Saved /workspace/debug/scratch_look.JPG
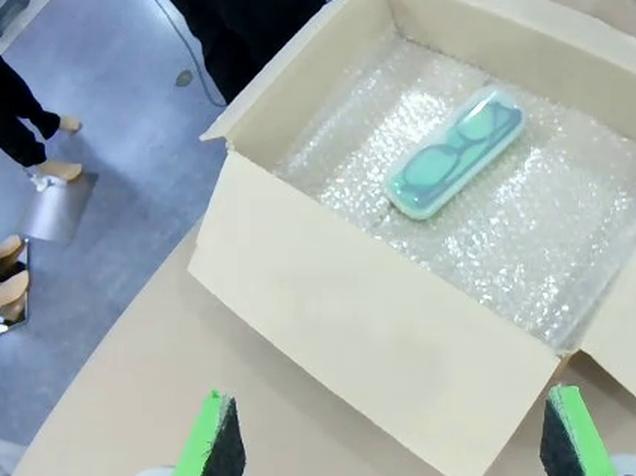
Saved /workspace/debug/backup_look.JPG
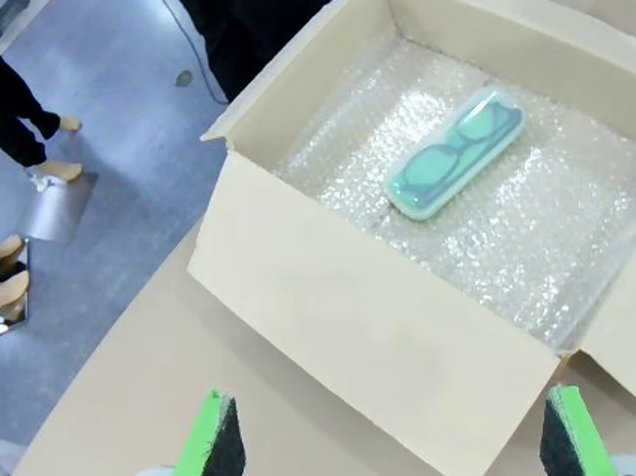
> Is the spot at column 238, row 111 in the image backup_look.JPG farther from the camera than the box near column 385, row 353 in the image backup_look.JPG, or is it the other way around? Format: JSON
{"result": "spot at column 238, row 111 in the image backup_look.JPG"}
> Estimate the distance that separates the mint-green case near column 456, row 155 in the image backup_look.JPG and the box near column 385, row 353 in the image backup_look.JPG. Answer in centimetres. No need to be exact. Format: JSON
{"result_cm": 21}
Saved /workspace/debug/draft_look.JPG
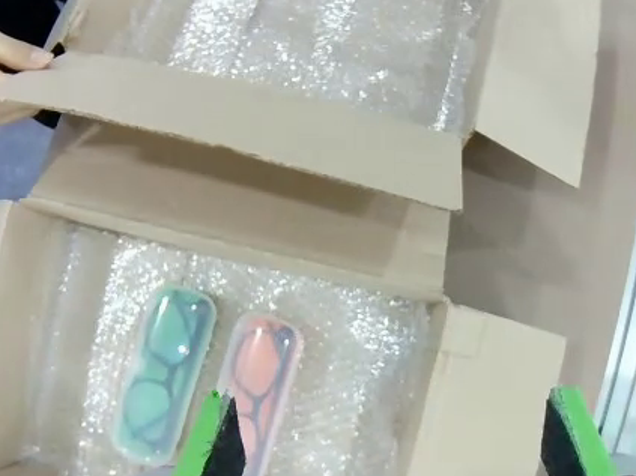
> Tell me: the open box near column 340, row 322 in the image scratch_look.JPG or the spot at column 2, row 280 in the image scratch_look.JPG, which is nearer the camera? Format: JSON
{"result": "open box near column 340, row 322 in the image scratch_look.JPG"}
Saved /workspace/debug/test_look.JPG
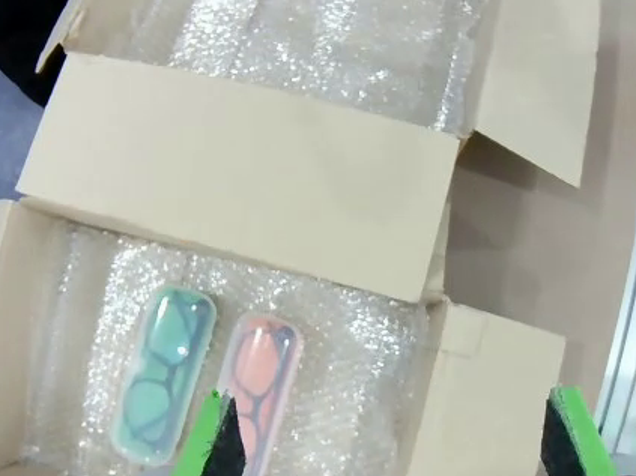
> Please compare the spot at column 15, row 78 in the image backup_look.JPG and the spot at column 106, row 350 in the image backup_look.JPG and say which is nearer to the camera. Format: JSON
{"result": "spot at column 106, row 350 in the image backup_look.JPG"}
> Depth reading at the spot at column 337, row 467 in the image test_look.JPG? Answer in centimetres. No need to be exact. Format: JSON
{"result_cm": 45}
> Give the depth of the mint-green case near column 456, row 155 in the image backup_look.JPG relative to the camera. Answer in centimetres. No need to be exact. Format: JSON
{"result_cm": 51}
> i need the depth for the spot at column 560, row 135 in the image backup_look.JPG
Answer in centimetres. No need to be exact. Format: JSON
{"result_cm": 51}
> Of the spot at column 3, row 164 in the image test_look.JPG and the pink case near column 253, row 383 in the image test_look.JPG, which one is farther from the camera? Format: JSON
{"result": "spot at column 3, row 164 in the image test_look.JPG"}
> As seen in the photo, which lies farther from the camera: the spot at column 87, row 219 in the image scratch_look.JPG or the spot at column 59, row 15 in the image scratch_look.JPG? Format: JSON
{"result": "spot at column 59, row 15 in the image scratch_look.JPG"}
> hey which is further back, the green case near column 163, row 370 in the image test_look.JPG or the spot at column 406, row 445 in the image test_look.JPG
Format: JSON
{"result": "green case near column 163, row 370 in the image test_look.JPG"}
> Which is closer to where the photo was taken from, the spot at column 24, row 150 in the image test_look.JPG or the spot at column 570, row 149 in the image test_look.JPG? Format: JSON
{"result": "spot at column 570, row 149 in the image test_look.JPG"}
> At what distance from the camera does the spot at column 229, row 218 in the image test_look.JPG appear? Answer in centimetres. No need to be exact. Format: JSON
{"result_cm": 44}
